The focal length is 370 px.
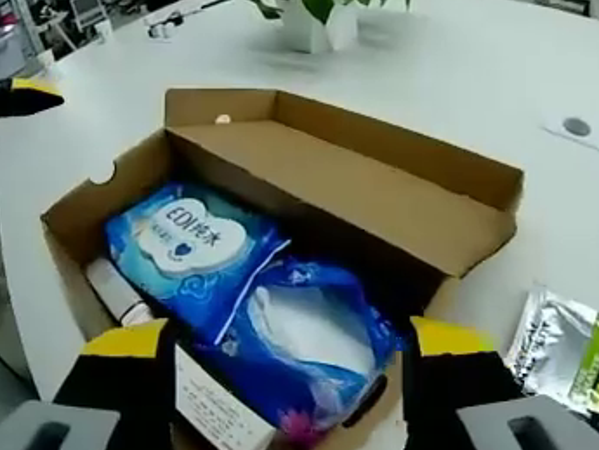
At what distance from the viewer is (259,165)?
27.2 centimetres

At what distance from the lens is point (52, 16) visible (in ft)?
12.411

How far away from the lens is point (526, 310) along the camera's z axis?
0.759 feet

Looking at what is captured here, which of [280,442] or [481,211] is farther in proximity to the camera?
[481,211]

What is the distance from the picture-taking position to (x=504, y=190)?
276 millimetres

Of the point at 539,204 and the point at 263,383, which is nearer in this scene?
the point at 263,383

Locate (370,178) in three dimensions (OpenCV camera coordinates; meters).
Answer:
(0.060, -0.039, 0.303)

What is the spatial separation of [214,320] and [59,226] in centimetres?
17.9

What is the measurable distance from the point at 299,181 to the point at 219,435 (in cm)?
17.6

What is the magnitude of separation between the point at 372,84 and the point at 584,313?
1.351 ft

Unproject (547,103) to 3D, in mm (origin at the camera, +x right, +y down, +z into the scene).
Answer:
(338, -148, 392)

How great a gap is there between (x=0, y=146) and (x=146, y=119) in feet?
1.570

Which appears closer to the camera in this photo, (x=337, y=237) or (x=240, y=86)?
(x=337, y=237)

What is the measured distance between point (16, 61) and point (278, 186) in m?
2.187

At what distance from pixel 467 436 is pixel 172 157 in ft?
1.140

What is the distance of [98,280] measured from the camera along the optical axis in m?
0.289

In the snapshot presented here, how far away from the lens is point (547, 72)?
44.4 cm

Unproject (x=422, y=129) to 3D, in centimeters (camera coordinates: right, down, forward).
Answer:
(14.6, -10.8, 40.3)

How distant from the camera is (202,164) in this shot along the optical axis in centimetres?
31.0

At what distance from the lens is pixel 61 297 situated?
31.8 centimetres

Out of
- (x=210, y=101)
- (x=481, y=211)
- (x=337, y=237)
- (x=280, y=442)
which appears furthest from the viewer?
(x=210, y=101)

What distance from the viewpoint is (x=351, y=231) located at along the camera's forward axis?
8.34 inches

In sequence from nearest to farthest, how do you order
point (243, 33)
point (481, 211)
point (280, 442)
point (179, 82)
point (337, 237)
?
point (280, 442), point (337, 237), point (481, 211), point (179, 82), point (243, 33)
